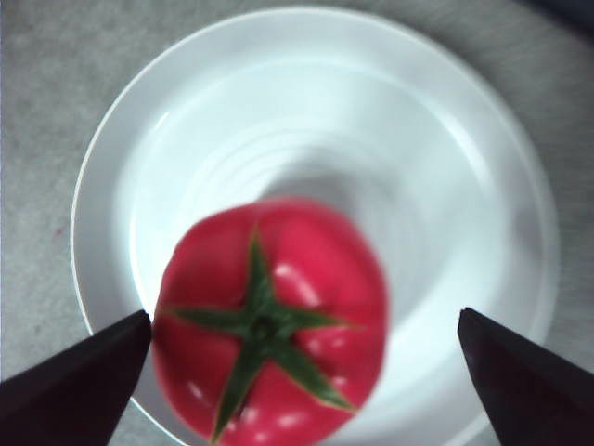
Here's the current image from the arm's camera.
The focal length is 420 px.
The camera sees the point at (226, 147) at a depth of 17.6 centimetres.
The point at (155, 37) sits 17.9 centimetres from the camera.
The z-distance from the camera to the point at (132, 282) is 18.8 centimetres.
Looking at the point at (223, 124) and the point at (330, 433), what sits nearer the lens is the point at (330, 433).
